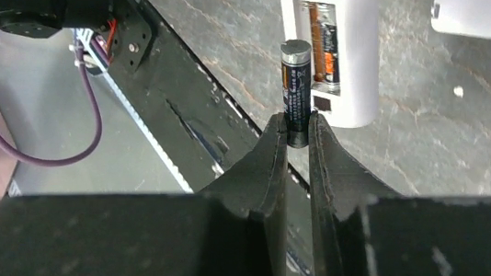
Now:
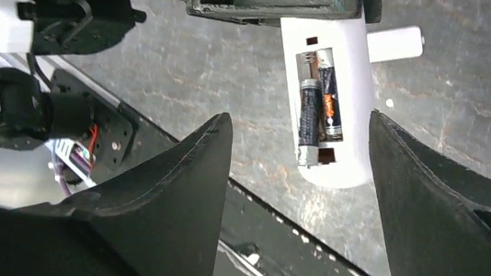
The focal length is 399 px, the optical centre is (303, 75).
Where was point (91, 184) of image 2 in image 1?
[109, 79]
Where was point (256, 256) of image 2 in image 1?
hidden
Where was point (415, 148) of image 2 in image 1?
on the gripper
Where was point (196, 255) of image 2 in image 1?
on the gripper
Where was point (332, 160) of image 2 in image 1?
moved
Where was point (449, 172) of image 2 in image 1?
on the gripper
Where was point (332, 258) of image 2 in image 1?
hidden
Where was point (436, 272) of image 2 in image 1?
on the gripper
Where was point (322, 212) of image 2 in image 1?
hidden
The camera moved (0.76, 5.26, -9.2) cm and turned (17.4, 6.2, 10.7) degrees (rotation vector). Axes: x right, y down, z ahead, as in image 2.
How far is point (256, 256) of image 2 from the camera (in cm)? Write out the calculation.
Match in image 1: hidden, so can't triangulate
Depth by eye ≈ 41.4 cm
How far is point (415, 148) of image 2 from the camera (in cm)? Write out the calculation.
Match in image 1: it moves with the camera, so can't triangulate
Depth by eye ≈ 10.5 cm
